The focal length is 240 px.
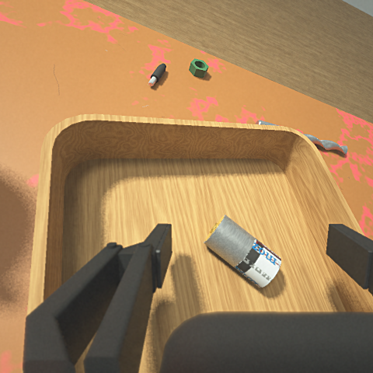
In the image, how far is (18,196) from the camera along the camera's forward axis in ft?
0.544

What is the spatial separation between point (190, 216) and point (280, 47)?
234.4cm

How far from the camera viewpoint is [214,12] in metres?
1.981

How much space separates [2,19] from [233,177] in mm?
268

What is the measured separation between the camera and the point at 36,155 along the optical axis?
7.22 inches

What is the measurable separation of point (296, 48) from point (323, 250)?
2474 mm

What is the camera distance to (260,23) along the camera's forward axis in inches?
84.21

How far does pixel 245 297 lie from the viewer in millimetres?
167

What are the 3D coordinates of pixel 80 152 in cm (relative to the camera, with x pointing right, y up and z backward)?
(-7.5, 2.4, -17.7)

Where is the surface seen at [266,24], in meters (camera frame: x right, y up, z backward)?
(0.752, 1.509, -2.175)

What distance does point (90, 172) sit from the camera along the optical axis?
184 mm

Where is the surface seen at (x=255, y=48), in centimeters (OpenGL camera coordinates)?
(55.4, 110.5, -187.8)

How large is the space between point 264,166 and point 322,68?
2.375 m

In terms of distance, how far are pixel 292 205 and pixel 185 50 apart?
23.1cm

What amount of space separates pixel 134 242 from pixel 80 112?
125 mm

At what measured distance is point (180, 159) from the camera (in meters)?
0.212

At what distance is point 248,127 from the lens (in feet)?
0.634

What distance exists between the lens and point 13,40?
9.20 inches
